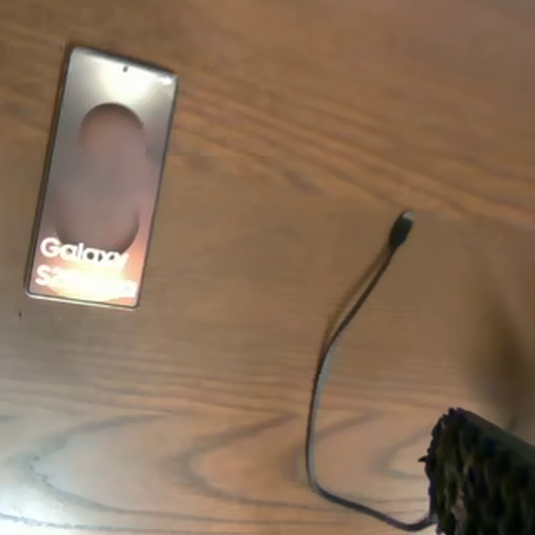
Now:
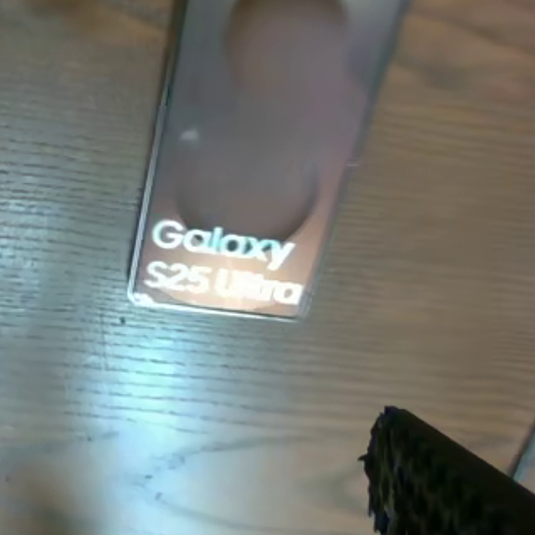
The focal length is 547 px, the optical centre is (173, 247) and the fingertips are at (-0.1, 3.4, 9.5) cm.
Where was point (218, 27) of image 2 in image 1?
[75, 131]
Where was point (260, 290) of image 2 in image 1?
[110, 286]
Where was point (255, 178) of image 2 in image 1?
[101, 213]
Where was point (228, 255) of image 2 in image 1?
[88, 262]
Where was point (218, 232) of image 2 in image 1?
[81, 246]
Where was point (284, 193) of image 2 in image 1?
[119, 222]
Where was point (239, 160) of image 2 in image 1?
[91, 202]
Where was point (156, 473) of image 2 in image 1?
[43, 455]
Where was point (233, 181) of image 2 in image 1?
[89, 215]
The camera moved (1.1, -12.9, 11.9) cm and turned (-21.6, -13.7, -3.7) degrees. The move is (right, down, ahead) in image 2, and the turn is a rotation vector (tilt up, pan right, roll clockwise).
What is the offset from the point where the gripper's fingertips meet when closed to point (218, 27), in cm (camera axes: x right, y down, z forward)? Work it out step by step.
In image 1: (75, 131)
Lens distortion: small
Without the rotation = (75, 131) rotated by (21.6, 13.7, 3.7) degrees = (219, -116)
Shift in y = -116 - 27 = -143 px
Pixels from centre = -116 - 247 = -363 px
Depth = (focal length × move down - pixels from centre × move ahead) / shift = (547 × (-12.9) - (-363) × 11.9) / (-143) = (-7056.3 - (-4319.7)) / (-143) = -2736.6 / (-143) = 19.1 cm
Right of the camera = (x - centre x) × depth / focal length = (218 - 173) × 19.1 / 547 = 1.6 cm
Down from the camera = (y - centre y) × depth / focal length = (27 - 247) × 19.1 / 547 = -7.7 cm
From the fingertips = (right, down, depth) - fingertips = (1.6, -7.7, 19.1) - (-0.1, 3.4, 9.5) = (1.7, -11.1, 9.6) cm
Between the fingers? no
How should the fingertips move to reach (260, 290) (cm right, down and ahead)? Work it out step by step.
In image 1: (110, 286)
Lens distortion: small
Without the rotation = (110, 286) rotated by (21.6, 13.7, 3.7) degrees = (248, 73)
Shift in y = 73 - 290 = -217 px
Pixels from centre = 73 - 247 = -174 px
Depth = (focal length × move down - pixels from centre × move ahead) / shift = (547 × (-12.9) - (-174) × 11.9) / (-217) = (-7056.3 - (-2070.6)) / (-217) = -4985.7 / (-217) = 23.0 cm
Right of the camera = (x - centre x) × depth / focal length = (260 - 173) × 23.0 / 547 = 3.7 cm
Down from the camera = (y - centre y) × depth / focal length = (290 - 247) × 23.0 / 547 = 1.8 cm
From the fingertips = (right, down, depth) - fingertips = (3.7, 1.8, 23.0) - (-0.1, 3.4, 9.5) = (3.8, -1.6, 13.5) cm
Between the fingers? no
